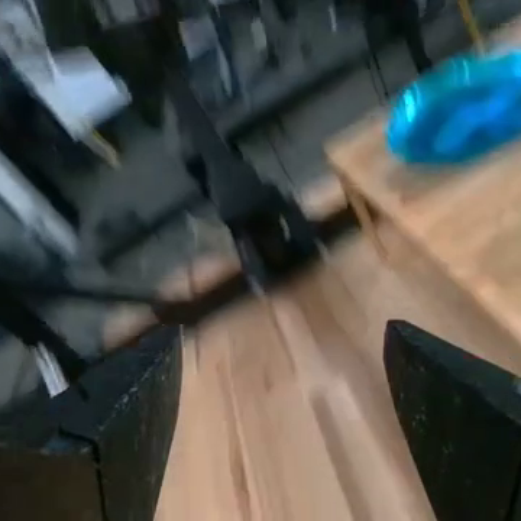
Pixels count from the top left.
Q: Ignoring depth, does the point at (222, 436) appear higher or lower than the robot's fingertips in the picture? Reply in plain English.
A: The point at (222, 436) is lower in the picture.
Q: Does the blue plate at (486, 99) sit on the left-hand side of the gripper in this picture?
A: No.
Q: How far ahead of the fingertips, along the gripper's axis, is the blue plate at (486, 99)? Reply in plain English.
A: Looking down the gripper's axis, the fingertips are behind the blue plate at (486, 99) by 343 mm.
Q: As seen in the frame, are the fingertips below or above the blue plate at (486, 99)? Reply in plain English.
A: The fingertips appear below the blue plate at (486, 99) in the frame.
